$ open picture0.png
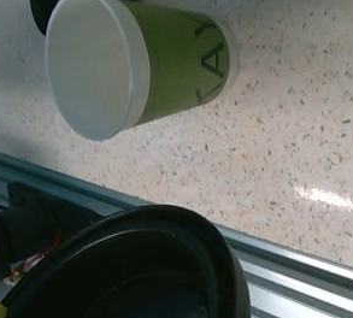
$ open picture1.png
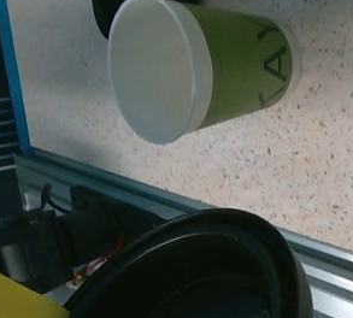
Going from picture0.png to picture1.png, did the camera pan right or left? left
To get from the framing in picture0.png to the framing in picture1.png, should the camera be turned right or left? left
